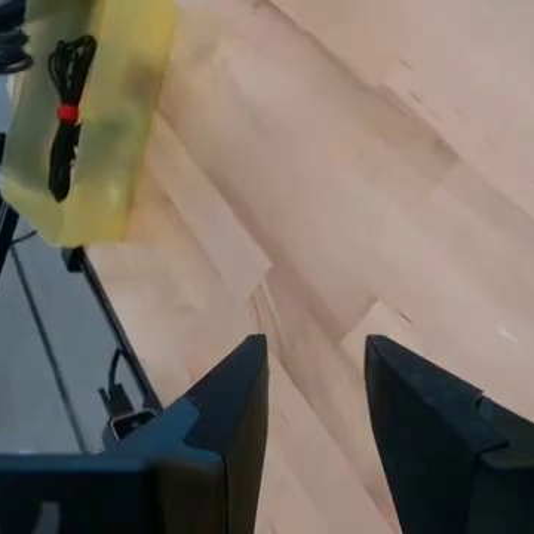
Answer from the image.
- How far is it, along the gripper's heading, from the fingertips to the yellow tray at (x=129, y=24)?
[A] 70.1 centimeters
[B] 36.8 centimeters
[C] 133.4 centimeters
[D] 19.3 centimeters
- B
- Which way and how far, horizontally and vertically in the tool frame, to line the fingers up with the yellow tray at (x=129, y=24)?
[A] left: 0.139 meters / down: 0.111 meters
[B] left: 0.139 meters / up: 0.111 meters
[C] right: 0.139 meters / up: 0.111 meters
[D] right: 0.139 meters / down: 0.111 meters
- B
